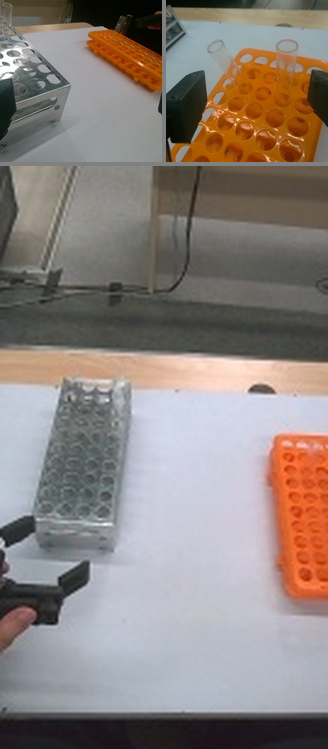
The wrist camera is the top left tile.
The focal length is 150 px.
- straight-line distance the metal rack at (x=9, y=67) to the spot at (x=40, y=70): 37 mm.
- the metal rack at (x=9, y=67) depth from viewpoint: 174 mm.
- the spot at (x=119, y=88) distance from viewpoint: 335 mm.
